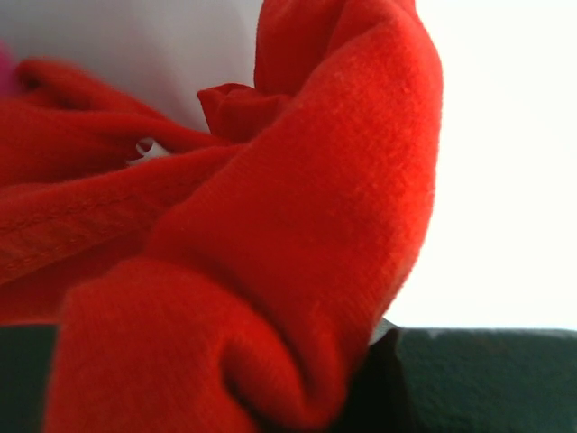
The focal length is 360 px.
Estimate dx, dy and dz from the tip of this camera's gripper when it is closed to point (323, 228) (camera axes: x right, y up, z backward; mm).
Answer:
(7, 15, 83)

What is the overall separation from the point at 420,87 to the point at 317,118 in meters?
0.023

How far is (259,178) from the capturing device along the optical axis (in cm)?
6.8

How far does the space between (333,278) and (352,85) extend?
0.038 m

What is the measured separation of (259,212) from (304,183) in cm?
1.0

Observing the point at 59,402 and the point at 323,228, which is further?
the point at 323,228

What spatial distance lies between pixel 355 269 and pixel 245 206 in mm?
23

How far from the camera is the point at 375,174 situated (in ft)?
0.222

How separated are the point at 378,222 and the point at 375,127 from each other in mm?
19

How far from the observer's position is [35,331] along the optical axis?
35 millimetres

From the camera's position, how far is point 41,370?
1.27 inches

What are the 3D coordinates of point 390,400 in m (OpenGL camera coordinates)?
(0.009, -0.016, -0.031)

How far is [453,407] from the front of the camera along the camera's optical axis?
0.099ft

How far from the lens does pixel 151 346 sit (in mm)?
34

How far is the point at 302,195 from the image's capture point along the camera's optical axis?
0.220ft

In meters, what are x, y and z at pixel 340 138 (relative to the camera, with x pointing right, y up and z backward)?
(0.009, 0.015, -0.068)

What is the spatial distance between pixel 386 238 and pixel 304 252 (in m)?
0.015

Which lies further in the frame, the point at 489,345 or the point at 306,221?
the point at 306,221

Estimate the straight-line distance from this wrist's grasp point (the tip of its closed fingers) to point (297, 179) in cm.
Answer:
8.5

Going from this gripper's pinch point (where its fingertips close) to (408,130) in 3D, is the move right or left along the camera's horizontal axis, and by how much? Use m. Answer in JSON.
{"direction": "right", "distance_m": 0.025}

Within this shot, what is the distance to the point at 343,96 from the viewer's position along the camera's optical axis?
70mm

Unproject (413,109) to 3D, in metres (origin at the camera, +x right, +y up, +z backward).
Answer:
(0.024, 0.021, -0.072)

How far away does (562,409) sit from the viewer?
0.030m
